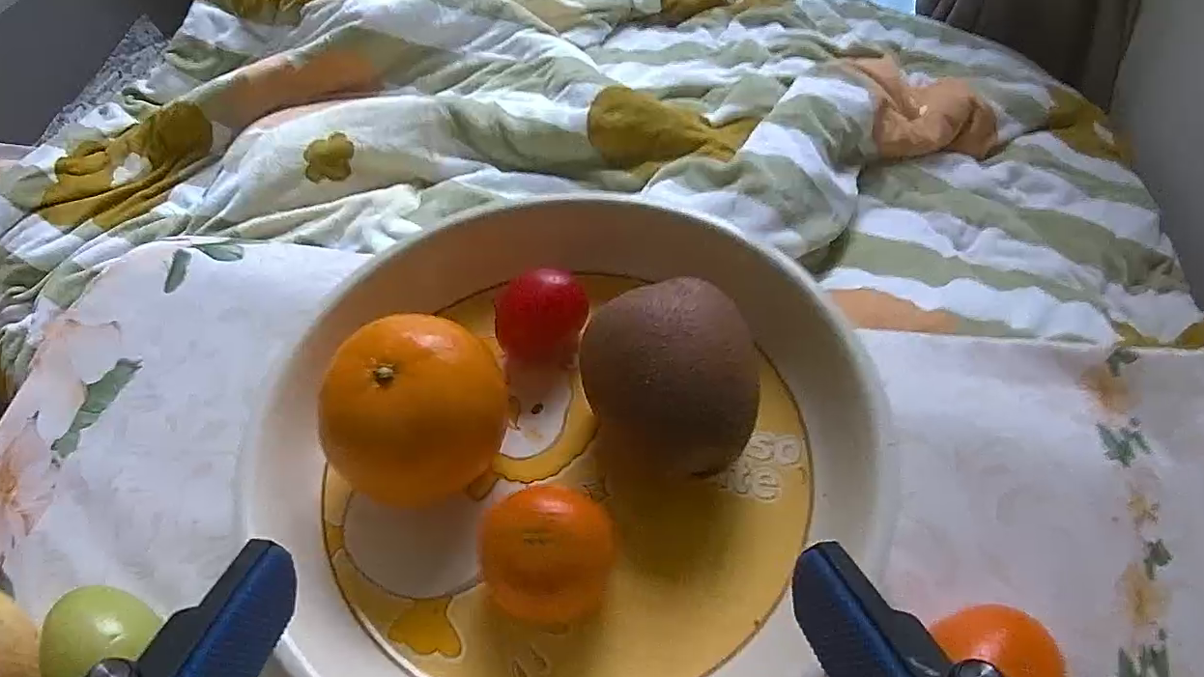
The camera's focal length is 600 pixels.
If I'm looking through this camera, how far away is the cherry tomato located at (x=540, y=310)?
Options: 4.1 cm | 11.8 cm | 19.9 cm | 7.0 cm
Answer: 19.9 cm
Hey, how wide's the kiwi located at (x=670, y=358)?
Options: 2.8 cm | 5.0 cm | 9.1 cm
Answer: 5.0 cm
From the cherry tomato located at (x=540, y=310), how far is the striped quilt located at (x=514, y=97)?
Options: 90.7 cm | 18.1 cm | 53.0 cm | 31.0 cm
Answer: 53.0 cm
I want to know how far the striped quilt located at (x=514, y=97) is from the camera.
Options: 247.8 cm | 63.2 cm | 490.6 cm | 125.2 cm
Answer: 63.2 cm
